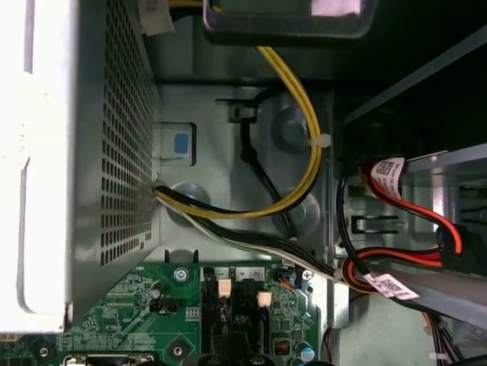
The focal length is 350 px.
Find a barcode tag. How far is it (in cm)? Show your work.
Location: (385, 171)
Edge pixels: (385, 190), (388, 158)
Size in the image = √((388 − 385)² + (190 − 158)²) = 32 px
Real size ≈ 1.4 cm
Depth = focal length × real size ÷ size in the image = 350 × 1.4 ÷ 32 = 15.3 cm
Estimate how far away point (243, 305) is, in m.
0.187
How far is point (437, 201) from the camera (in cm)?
21.3
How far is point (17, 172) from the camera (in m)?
0.056
